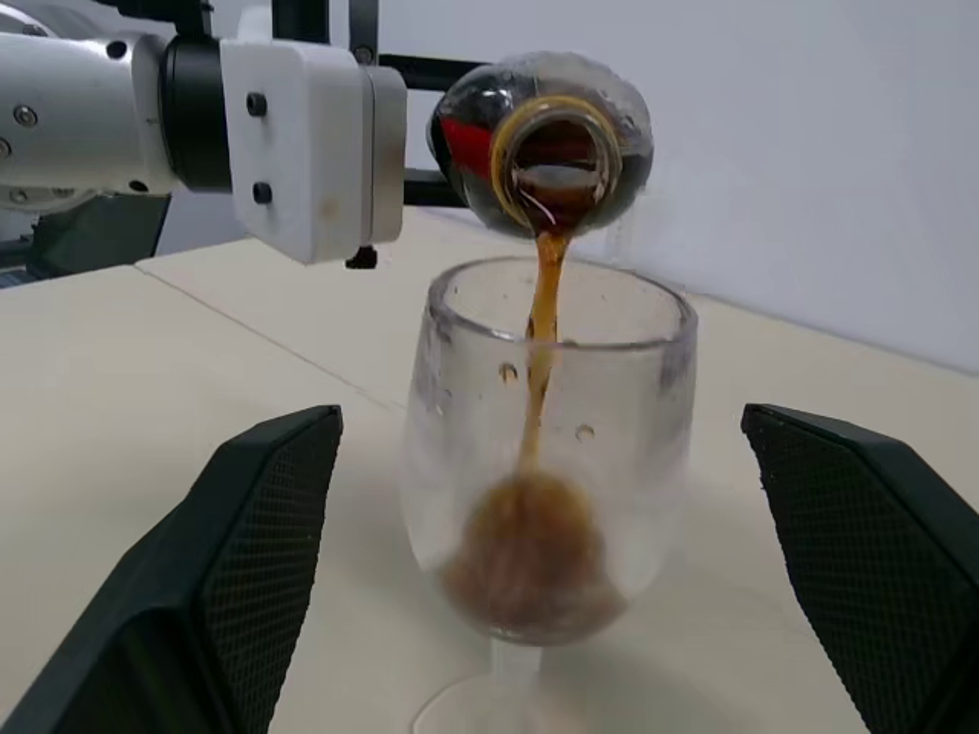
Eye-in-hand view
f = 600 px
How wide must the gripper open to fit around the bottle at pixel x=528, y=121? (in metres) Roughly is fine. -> 0.04 metres
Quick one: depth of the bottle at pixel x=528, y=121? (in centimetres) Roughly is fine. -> 14 centimetres
